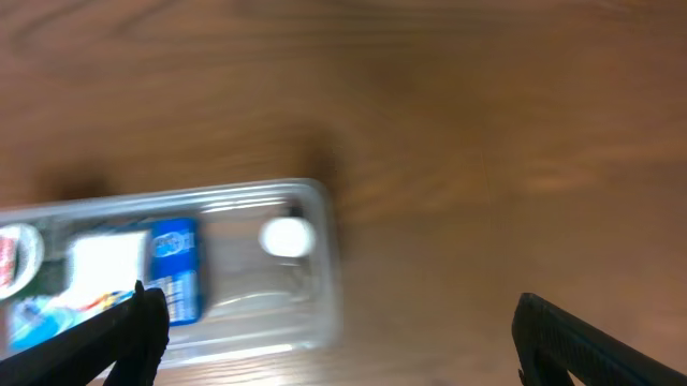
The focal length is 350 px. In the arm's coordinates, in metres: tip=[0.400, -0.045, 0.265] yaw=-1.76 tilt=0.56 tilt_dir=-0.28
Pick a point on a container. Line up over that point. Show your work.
Container: at (318, 281)
Going straight down, the gripper lands at: (326, 257)
Error right in the picture ~ -0.008 m
Error up in the picture ~ -0.026 m
Picture right, in the arm's axes = (cos(yaw), sin(yaw)) = (cos(-1.76), sin(-1.76)) = (-0.188, -0.982)
Picture up, in the arm's axes = (-sin(yaw), cos(yaw)) = (0.982, -0.188)
Move = error right * picture right + error up * picture up = -0.008 * (-0.188, -0.982) + (-0.026) * (0.982, -0.188) = (-0.024, 0.013) m
Goal = tip + move = (0.400, -0.045) + (-0.024, 0.013) = (0.376, -0.032) m
Distance to move = sqrt((-0.024)**2 + 0.013**2) = 0.027 m
Lined up before moving (within 0.02 m)? 0.027 >= 0.02, so no
